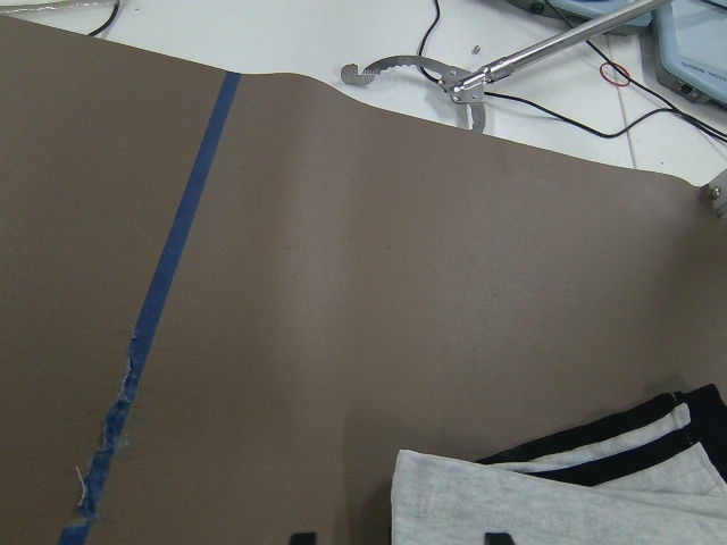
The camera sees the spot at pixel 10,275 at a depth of 0.264 metres.
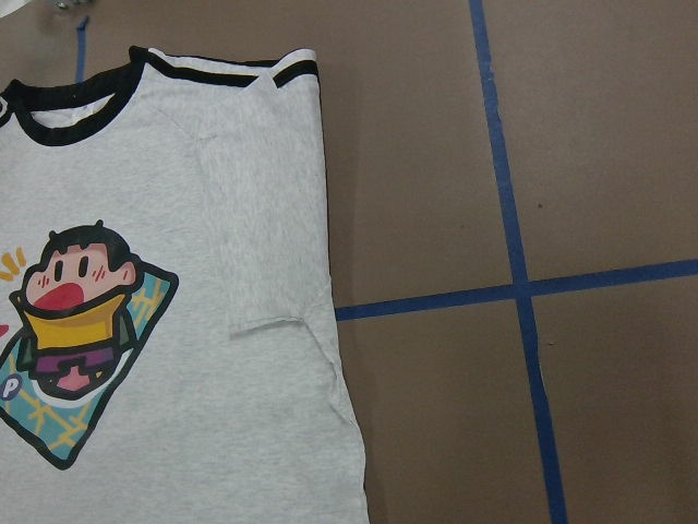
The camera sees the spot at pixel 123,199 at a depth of 0.470 metres.
